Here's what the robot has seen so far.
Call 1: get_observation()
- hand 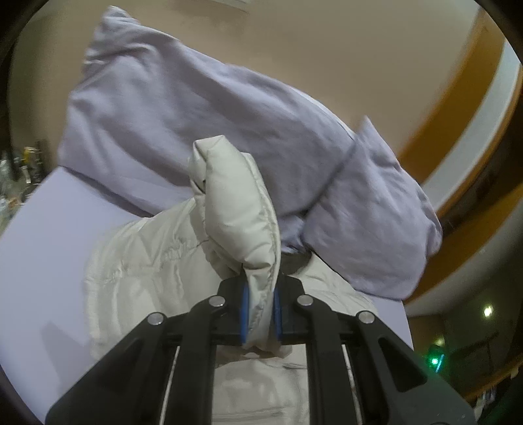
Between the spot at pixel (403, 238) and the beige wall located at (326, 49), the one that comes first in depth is the beige wall located at (326, 49).
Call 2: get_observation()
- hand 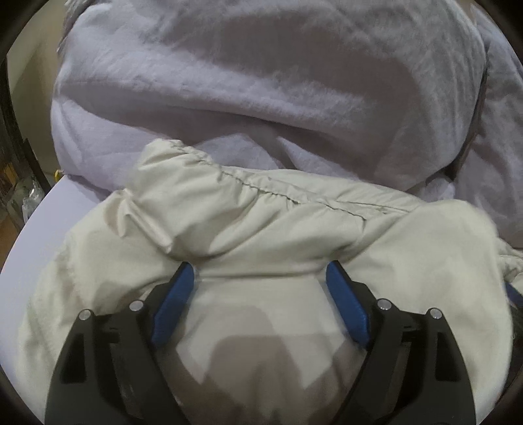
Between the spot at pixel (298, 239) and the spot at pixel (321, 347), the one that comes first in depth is the spot at pixel (321, 347).
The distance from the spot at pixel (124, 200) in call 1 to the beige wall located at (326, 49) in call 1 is 53.8 cm.
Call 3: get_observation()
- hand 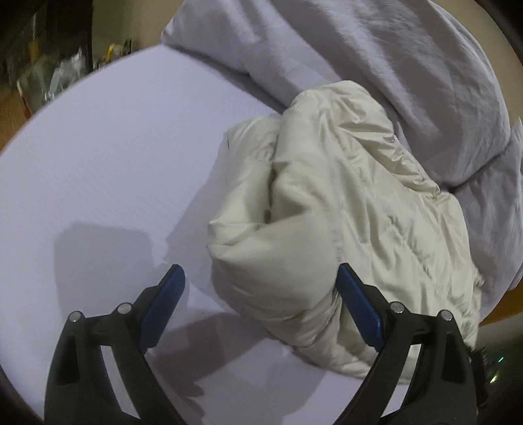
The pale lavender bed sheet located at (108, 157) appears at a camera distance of 14.3 cm.
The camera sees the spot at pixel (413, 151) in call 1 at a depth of 42.4 cm.
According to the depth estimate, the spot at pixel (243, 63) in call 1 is 32.5 cm from the camera.
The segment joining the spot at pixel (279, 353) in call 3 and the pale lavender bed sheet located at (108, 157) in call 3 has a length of 22.9 cm.
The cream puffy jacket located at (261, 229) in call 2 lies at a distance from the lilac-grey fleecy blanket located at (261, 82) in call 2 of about 10.1 cm.
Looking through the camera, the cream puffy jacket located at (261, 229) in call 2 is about 11.2 cm away.
